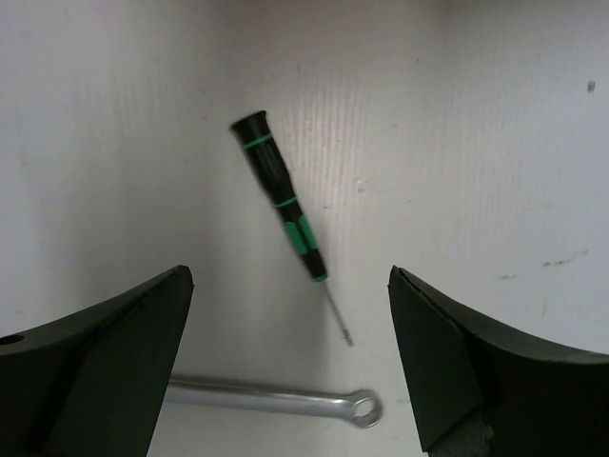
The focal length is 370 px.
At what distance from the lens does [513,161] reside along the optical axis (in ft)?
0.740

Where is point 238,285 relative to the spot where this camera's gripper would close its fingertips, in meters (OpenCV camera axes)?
(-0.032, 0.013, 0.064)

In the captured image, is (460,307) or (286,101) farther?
(286,101)

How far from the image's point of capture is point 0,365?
58 mm

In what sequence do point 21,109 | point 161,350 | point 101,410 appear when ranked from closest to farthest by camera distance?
point 101,410, point 161,350, point 21,109

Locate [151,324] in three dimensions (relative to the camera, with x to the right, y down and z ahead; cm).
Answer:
(-4.7, 2.8, 11.4)

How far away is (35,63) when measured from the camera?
0.589 ft

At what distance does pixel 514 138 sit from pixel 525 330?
12.8 cm

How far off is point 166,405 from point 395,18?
256 mm

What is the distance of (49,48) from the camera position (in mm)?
179

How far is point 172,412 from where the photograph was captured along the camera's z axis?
22.1 cm

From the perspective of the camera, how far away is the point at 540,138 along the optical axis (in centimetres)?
22.5

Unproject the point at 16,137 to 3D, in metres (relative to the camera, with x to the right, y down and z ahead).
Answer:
(-0.144, -0.048, 0.184)

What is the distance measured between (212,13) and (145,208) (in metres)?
0.106

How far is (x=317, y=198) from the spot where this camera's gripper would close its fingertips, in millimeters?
74

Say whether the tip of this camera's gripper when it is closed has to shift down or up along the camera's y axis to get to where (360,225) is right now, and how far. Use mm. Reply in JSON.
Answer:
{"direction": "up", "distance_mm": 22}

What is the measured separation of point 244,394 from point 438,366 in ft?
0.521

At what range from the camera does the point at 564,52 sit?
0.218m

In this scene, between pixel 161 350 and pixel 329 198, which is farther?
pixel 329 198

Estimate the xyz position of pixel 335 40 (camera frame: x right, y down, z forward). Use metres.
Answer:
(0.016, -0.103, 0.198)

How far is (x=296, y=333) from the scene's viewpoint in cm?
22.4

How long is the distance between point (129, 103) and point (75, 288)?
0.104m

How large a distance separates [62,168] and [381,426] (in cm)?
24.4

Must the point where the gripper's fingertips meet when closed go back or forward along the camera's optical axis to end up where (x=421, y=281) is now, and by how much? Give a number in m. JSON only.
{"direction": "back", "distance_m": 0.021}

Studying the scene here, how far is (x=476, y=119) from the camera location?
21.7 centimetres

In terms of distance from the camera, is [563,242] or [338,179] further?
[563,242]

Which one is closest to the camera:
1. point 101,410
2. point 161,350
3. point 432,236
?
point 101,410
